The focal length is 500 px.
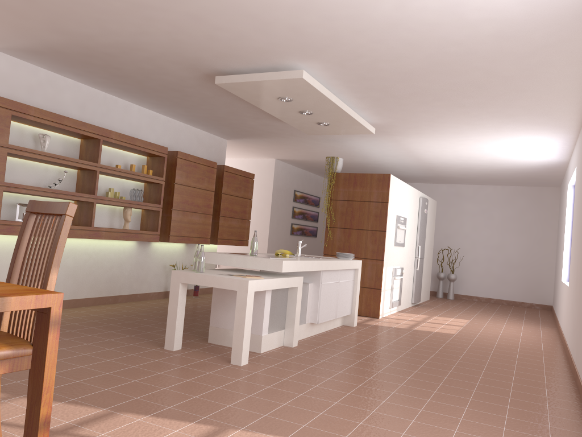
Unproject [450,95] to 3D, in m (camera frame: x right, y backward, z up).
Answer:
(1.54, -4.88, 1.19)

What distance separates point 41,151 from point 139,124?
180cm

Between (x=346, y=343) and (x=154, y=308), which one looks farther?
(x=154, y=308)

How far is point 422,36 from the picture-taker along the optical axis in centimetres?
358

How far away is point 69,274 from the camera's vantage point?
560 cm

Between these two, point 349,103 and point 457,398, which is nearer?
point 457,398

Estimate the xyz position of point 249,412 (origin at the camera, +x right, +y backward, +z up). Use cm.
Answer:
(-23, -282, -109)

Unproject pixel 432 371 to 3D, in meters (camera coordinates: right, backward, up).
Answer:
(1.17, -4.17, -1.26)

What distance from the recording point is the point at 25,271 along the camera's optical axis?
215cm

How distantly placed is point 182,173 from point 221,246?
3.65 m

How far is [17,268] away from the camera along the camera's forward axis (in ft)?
7.23

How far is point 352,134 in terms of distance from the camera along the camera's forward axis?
6993 millimetres

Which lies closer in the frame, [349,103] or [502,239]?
[349,103]

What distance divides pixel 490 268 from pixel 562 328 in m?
4.18

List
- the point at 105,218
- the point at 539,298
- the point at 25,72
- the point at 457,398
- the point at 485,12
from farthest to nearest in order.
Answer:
the point at 539,298
the point at 105,218
the point at 25,72
the point at 457,398
the point at 485,12

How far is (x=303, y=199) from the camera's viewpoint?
1104cm

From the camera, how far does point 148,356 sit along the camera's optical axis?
3846 mm

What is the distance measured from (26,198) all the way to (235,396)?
10.7 feet

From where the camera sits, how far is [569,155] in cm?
713

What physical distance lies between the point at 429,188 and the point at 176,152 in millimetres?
6685

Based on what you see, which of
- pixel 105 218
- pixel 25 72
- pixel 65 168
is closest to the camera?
pixel 25 72

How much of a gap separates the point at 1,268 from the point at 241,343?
2693 millimetres

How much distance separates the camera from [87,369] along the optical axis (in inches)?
133
